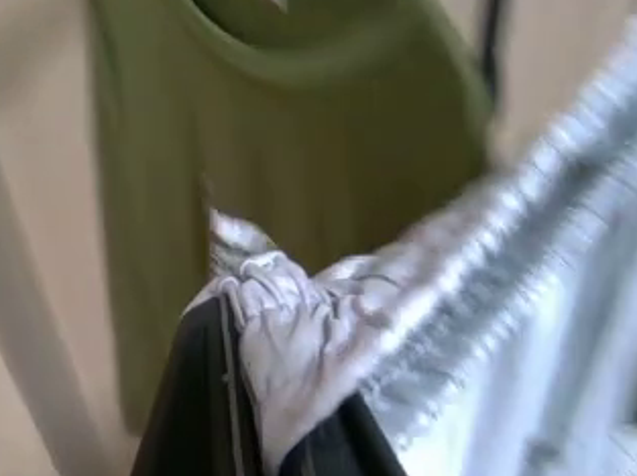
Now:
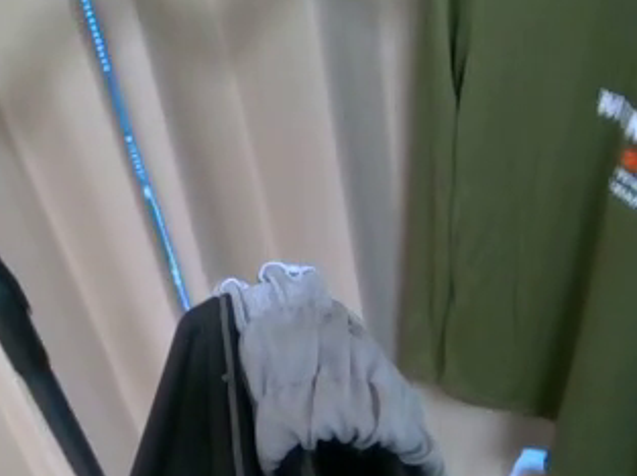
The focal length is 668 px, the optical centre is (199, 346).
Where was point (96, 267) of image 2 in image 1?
out of view
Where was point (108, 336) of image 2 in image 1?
out of view
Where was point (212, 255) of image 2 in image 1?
out of view
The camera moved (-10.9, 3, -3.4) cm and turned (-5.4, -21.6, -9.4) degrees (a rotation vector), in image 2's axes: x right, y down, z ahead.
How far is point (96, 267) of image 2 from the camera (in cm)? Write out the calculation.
In image 1: out of view, so can't triangulate
Estimated depth ≈ 62.1 cm
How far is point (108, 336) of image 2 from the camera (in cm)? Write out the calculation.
In image 1: out of view, so can't triangulate
Estimated depth ≈ 68.3 cm
